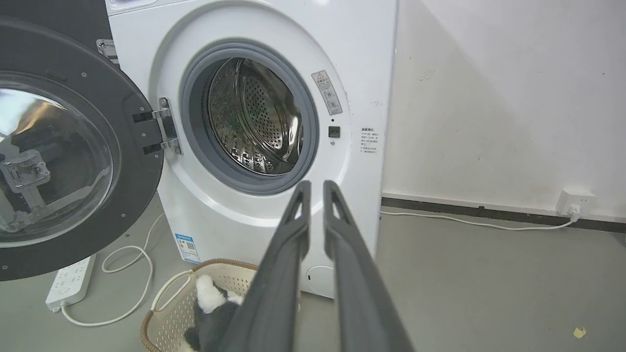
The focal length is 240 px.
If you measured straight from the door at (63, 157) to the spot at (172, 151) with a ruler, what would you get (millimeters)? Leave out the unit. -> 218
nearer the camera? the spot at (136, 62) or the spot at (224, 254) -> spot at (136, 62)
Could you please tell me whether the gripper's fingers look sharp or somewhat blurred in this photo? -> The gripper's fingers look somewhat blurred, especially towards the bottom of the photo.
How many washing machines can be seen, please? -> One washing machine
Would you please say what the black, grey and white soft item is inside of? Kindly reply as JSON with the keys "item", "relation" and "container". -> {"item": "black, grey and white soft item", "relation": "in", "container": "beige basket"}
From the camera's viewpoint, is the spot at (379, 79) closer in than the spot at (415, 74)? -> Yes
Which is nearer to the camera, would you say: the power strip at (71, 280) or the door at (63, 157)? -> door
